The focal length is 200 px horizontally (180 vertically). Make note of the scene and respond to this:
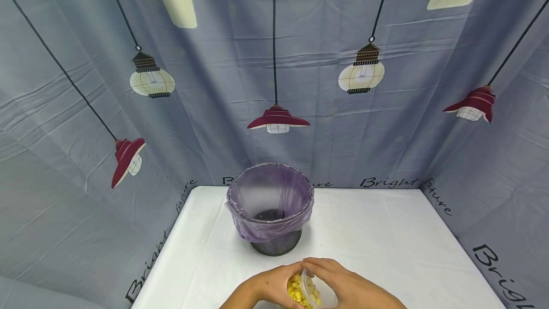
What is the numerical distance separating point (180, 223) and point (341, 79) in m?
0.79

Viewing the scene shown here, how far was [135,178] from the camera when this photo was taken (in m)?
0.56

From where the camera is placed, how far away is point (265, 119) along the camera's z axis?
0.66 meters

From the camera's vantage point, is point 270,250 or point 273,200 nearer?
point 270,250

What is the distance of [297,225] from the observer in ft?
1.79

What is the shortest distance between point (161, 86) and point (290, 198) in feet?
1.81

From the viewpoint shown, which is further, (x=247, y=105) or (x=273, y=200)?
(x=273, y=200)

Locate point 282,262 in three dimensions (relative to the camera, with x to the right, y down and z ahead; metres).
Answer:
(0.045, 0.386, 0.655)

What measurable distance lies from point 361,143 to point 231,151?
469mm

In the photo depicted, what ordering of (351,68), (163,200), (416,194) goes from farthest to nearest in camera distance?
(416,194) → (163,200) → (351,68)

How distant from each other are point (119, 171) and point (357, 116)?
2.251ft

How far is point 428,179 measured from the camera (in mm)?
850

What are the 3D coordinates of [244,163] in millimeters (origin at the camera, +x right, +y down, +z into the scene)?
(-95, 38, 824)

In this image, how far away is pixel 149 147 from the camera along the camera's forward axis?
0.65 metres

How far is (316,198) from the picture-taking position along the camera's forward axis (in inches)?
34.87

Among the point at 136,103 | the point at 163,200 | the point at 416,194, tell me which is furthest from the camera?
the point at 416,194

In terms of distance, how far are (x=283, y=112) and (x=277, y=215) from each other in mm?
405

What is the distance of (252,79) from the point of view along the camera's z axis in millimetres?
580

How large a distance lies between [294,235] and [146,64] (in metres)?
0.71

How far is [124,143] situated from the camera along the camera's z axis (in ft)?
1.76

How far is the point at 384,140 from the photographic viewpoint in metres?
0.70

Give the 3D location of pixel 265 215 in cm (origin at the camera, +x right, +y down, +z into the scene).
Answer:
(-1.1, 25.4, 76.1)

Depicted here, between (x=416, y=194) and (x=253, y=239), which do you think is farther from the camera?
(x=416, y=194)
